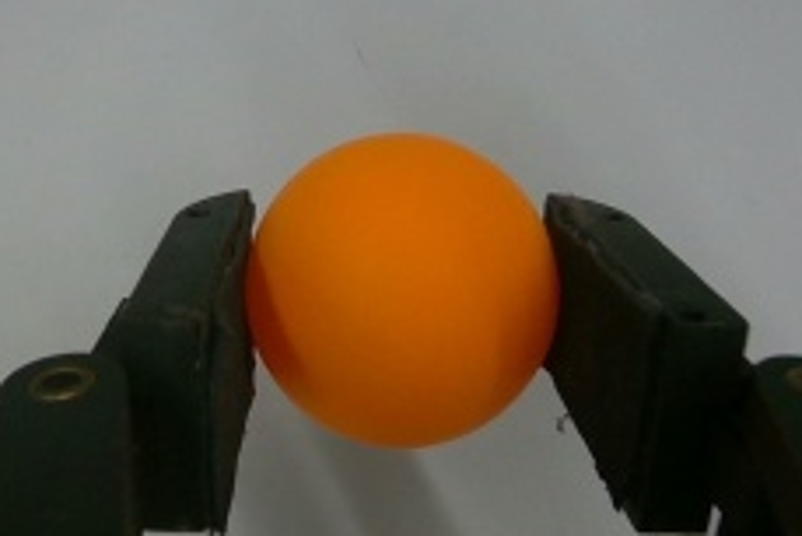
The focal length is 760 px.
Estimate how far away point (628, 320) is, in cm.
6.8
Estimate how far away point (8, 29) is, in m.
0.168
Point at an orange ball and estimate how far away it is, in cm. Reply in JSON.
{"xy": [401, 257], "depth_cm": 7.2}
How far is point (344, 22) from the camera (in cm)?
17.4
